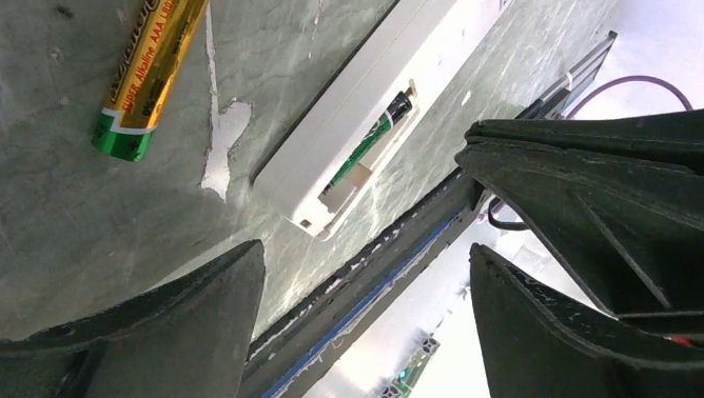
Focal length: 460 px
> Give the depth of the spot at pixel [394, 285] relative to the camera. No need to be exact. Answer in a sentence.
The spot at pixel [394, 285] has a depth from the camera of 36 cm.
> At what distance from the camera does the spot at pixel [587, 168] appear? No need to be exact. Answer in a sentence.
The scene depth at the spot at pixel [587, 168] is 12 cm.
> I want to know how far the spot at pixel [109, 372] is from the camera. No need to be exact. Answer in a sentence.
From where the picture was taken, the spot at pixel [109, 372] is about 7 cm away.
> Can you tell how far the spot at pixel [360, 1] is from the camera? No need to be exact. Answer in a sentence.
From where the picture was taken, the spot at pixel [360, 1] is about 14 cm away.
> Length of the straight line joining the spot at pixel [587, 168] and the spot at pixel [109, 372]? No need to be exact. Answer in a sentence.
Taking depth into account, the spot at pixel [587, 168] and the spot at pixel [109, 372] are 12 cm apart.
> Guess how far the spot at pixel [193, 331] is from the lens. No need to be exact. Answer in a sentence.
The estimated depth of the spot at pixel [193, 331] from the camera is 10 cm.
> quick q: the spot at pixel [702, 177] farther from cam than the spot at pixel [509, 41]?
No
